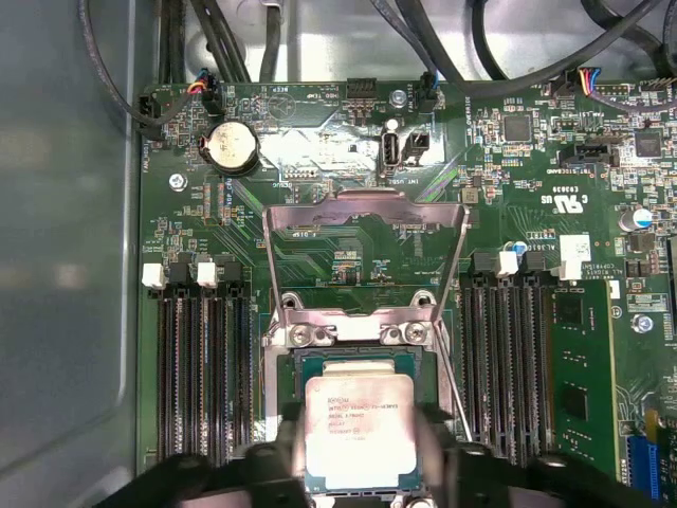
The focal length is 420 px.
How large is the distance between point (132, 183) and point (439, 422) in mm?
149

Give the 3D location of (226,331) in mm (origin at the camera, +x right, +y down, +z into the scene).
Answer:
(-44, 30, 171)

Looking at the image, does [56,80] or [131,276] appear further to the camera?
[131,276]

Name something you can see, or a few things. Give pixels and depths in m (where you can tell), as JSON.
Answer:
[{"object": "cpu cover", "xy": [365, 206]}, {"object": "coin battery", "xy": [231, 144], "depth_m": 0.173}]

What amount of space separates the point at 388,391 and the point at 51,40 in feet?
0.54

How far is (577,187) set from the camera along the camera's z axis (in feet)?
0.59

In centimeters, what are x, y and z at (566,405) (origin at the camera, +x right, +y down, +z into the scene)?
(8.7, 5.6, 15.8)

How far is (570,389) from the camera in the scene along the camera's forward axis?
156 millimetres

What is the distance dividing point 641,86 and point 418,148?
10.8cm

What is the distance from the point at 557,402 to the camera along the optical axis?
163 millimetres

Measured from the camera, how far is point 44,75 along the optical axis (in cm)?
12.1

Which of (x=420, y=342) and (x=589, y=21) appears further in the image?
(x=589, y=21)

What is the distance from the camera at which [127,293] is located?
0.17 metres

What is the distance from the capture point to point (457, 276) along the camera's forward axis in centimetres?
17.6

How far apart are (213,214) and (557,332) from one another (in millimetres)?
147

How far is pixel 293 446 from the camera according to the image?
117 millimetres

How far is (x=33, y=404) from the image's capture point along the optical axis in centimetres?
11.5

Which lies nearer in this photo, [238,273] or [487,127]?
[238,273]
